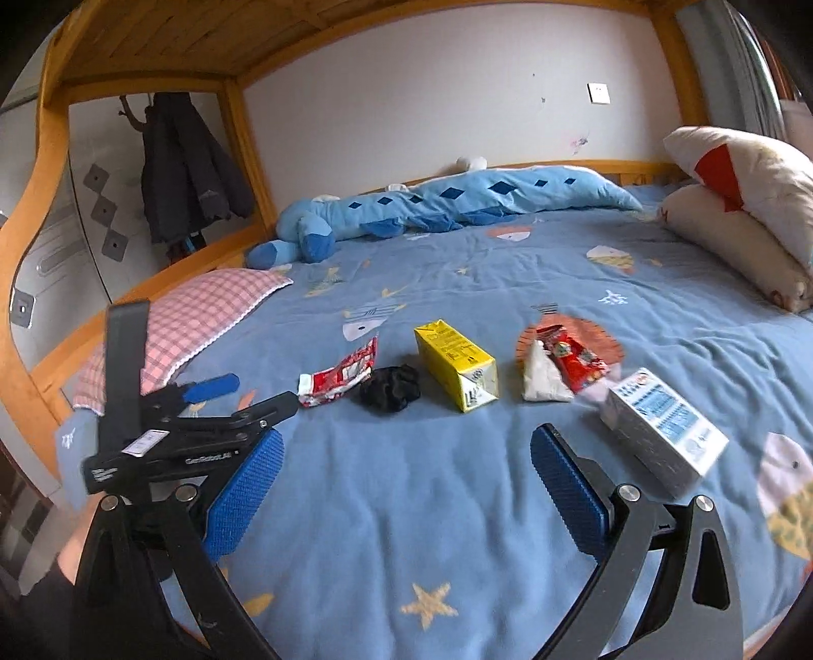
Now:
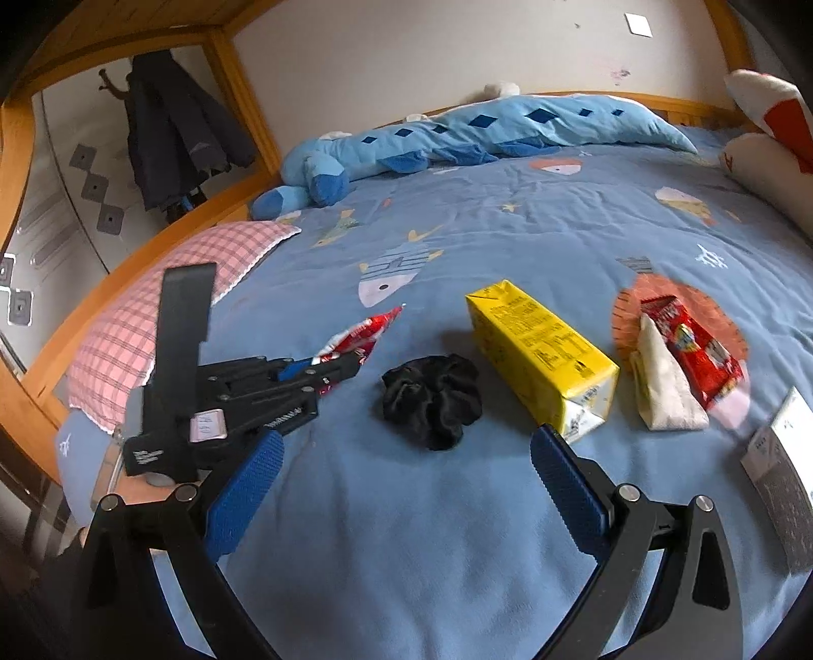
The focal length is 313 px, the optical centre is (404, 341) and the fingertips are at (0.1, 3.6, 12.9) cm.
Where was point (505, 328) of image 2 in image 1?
[433, 344]
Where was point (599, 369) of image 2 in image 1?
[482, 360]
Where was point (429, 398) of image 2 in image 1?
[387, 382]
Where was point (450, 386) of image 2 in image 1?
[400, 378]
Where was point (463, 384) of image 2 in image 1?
[408, 378]
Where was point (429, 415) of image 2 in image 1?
[386, 391]
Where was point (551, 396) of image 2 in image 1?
[454, 376]
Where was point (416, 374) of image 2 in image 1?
[380, 374]
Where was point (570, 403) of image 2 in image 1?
[464, 379]
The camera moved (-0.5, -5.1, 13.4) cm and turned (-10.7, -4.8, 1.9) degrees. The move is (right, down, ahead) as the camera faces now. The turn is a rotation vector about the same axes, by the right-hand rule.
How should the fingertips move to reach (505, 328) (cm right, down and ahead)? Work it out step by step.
Same point in image 1: (433, 344)
Lens distortion: too large to triangulate
Estimated depth ≈ 18.3 cm
Right of the camera ≈ 6.2 cm
Down from the camera ≈ -0.8 cm
From the fingertips = (right, down, depth) − fingertips = (6.2, -0.8, 18.3) − (0.1, 3.6, 12.9) = (6.1, -4.4, 5.4) cm
Between the fingers? no
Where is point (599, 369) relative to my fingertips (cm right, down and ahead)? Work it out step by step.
Same point in image 1: (482, 360)
Lens distortion: too large to triangulate
Estimated depth ≈ 13.4 cm
Right of the camera ≈ 9.8 cm
Down from the camera ≈ 1.4 cm
From the fingertips = (right, down, depth) − fingertips = (9.8, 1.4, 13.4) − (0.1, 3.6, 12.9) = (9.7, -2.2, 0.5) cm
Between the fingers? no
